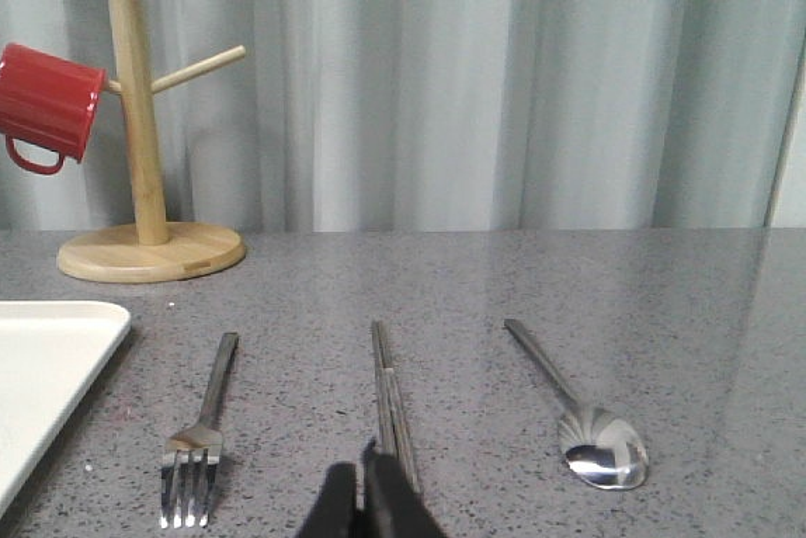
<question>Camera's-eye view: which sideways move, left or right, would carry the gripper clear of the fork handle seen at (x=221, y=371)?
a: left
b: right</question>
<answer>b</answer>
<question>If this photo were flipped top-to-bottom, on which side would the fork handle seen at (x=221, y=371) appear, left or right?
a: left
b: right</question>
<answer>a</answer>
